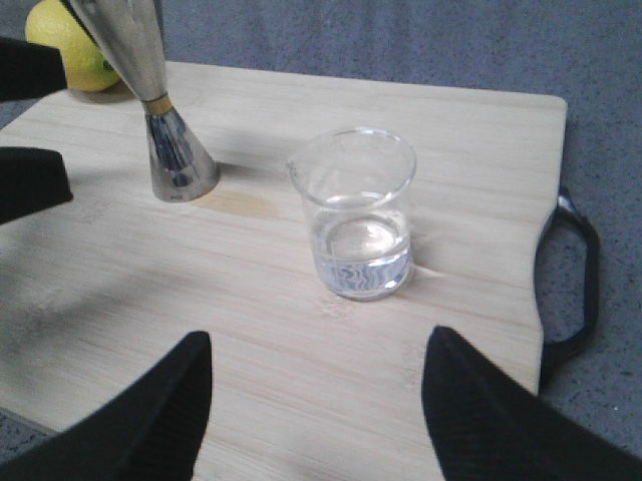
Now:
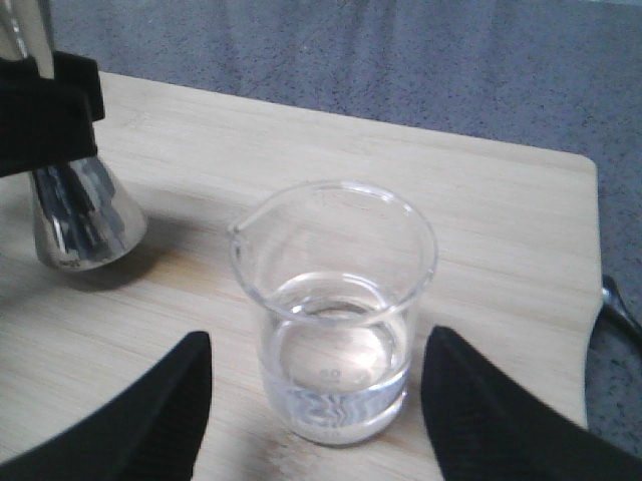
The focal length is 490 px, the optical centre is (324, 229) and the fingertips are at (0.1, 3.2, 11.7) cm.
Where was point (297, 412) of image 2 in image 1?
[338, 279]
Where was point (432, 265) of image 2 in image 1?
[412, 172]
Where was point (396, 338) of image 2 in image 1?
[399, 228]
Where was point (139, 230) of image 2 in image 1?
[217, 178]
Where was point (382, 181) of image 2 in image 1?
[394, 130]
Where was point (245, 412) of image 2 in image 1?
[304, 286]
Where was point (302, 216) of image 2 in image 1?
[332, 155]
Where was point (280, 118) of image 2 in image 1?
[311, 87]
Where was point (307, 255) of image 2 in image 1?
[337, 179]
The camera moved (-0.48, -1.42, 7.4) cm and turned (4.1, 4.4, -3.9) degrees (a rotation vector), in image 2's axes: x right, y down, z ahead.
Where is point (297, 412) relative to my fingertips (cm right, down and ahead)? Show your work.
Match in image 1: (338, 279)
Lens distortion: small
Corrected for the turn = (338, 279) rotated by (-4.1, -4.4, 3.9) degrees = (296, 314)
Shift in y = 314 - 412 = -98 px
Pixels from centre = 314 - 229 = 85 px
Depth = (focal length * move down - pixels from centre * move ahead) / shift = (490 * (-1.42) - 85 * 7.4) / (-98) = (-695.8 - 629) / (-98) = -1324.8 / (-98) = 13.5 cm
Right of the camera = (x - centre x) * depth / focal length = (297 - 324) * 13.5 / 490 = -0.7 cm
Down from the camera = (y - centre y) * depth / focal length = (412 - 229) * 13.5 / 490 = 5.0 cm
From the fingertips = (right, down, depth) - fingertips = (-0.7, 5.0, 13.5) - (0.1, 3.2, 11.7) = (-0.8, 1.8, 1.8) cm
Between the fingers? no
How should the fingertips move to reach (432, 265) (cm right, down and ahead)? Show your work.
Match in image 1: (412, 172)
Lens distortion: small
Corrected for the turn = (412, 172) rotated by (-4.1, -4.4, 3.9) degrees = (376, 212)
Shift in x = 376 - 432 = -56 px
Pixels from centre = 376 - 324 = 52 px
Depth = (focal length * move right - pixels from centre * move ahead) / shift = (490 * (-0.48) - 52 * 7.4) / (-56) = (-235.2 - 384.8) / (-56) = -620 / (-56) = 11.1 cm
Right of the camera = (x - centre x) * depth / focal length = (432 - 324) * 11.1 / 490 = 2.4 cm
Down from the camera = (y - centre y) * depth / focal length = (265 - 229) * 11.1 / 490 = 0.8 cm
From the fingertips = (right, down, depth) - fingertips = (2.4, 0.8, 11.1) - (0.1, 3.2, 11.7) = (2.3, -2.4, -0.6) cm
Between the fingers? no
